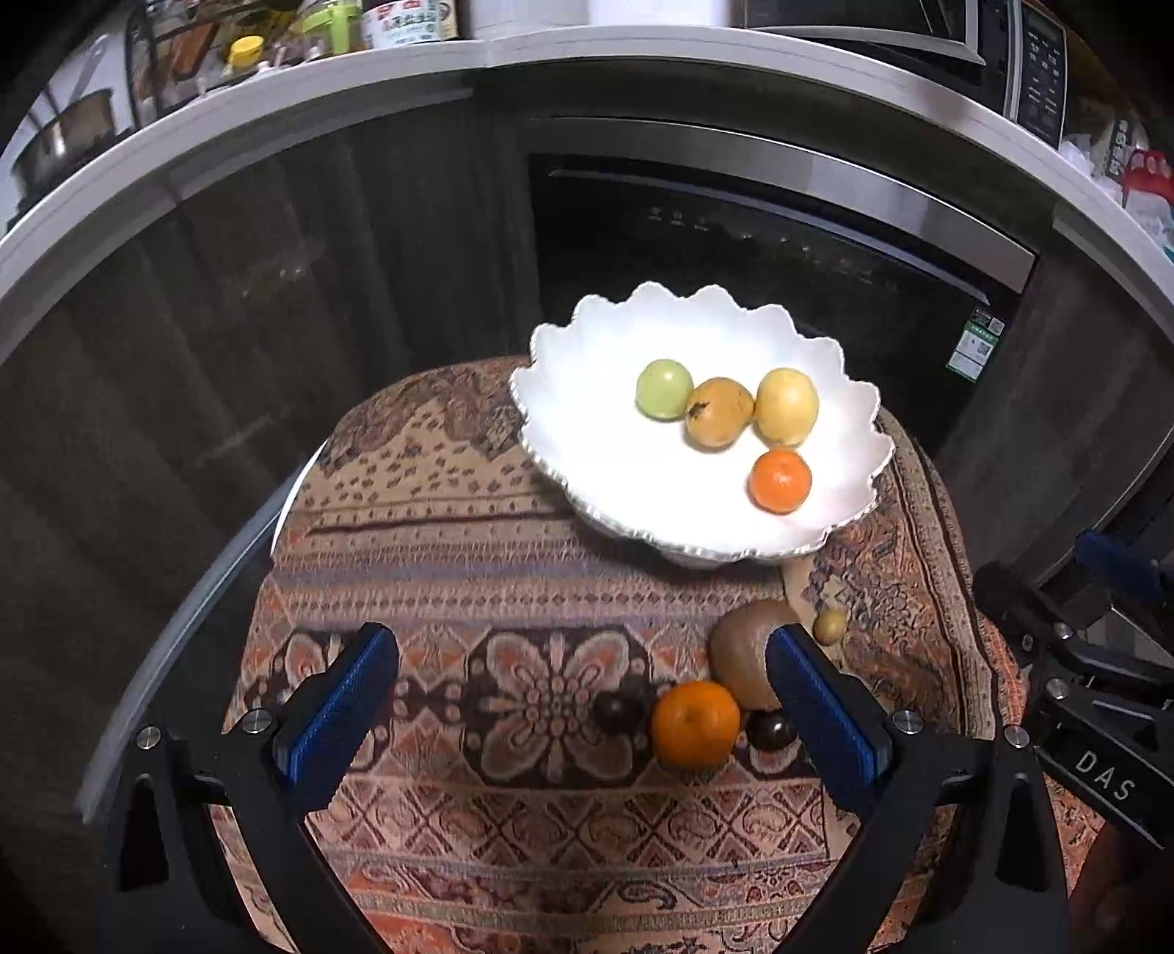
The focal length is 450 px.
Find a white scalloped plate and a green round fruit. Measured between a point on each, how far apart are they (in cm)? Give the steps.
White scalloped plate: pixel (629, 472), depth ≈ 33.6 cm
Green round fruit: pixel (662, 385), depth ≈ 34.3 cm
Difference in the image plane ≈ 7.4 cm
Depth difference = 34.3 - 33.6 = 0.7 cm
Total distance = √(difference in the image plane² + depth difference²) = √(7.4² + 0.7²) = 7.4 cm
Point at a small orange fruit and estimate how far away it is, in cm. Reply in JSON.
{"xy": [695, 717], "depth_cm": 20.3}
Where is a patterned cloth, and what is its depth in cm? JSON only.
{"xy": [486, 820], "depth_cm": 19.9}
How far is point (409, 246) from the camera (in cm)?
42.7
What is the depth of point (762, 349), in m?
0.379
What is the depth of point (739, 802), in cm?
19.9
